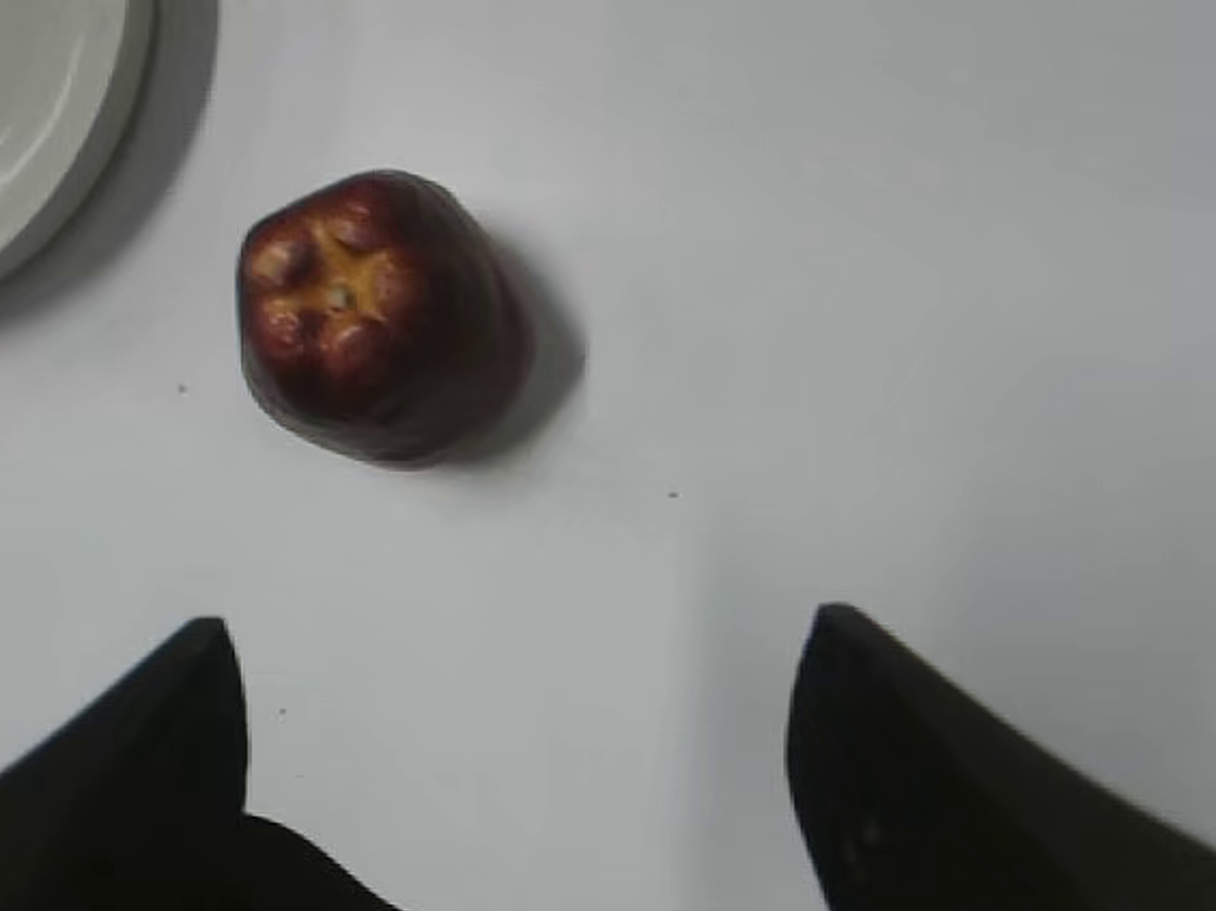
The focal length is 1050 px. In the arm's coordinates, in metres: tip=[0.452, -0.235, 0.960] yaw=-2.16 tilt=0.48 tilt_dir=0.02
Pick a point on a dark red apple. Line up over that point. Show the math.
Dark red apple: pixel (382, 317)
Going straight down, the gripper lands at: (693, 544)
Gap right in the picture ≈ -0.059 m
Gap up in the picture ≈ 0.057 m
Picture right, in the arm's axes = (cos(yaw), sin(yaw)) = (cos(-2.16), sin(-2.16)) = (-0.556, -0.831)
Picture up, in the arm's axes = (-sin(yaw), cos(yaw)) = (0.831, -0.556)
Move = gap right × picture right + gap up × picture up = -0.059 × (-0.556, -0.831) + 0.057 × (0.831, -0.556) = (0.080, 0.017) m
New position = tip + move = (0.452, -0.235) + (0.080, 0.017) = (0.532, -0.218) m
Distance to move = √(0.080² + 0.017²) = 0.082 m
Lined up before moving (within 0.02 m)? 0.082 ≥ 0.02, so no
